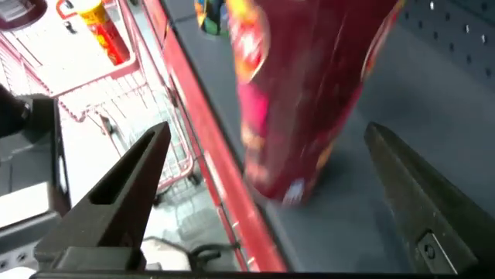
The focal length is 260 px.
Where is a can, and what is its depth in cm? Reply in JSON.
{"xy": [91, 11], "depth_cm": 65.2}
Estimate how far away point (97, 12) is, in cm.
65.9
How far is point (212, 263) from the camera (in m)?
1.04
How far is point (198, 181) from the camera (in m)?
1.25
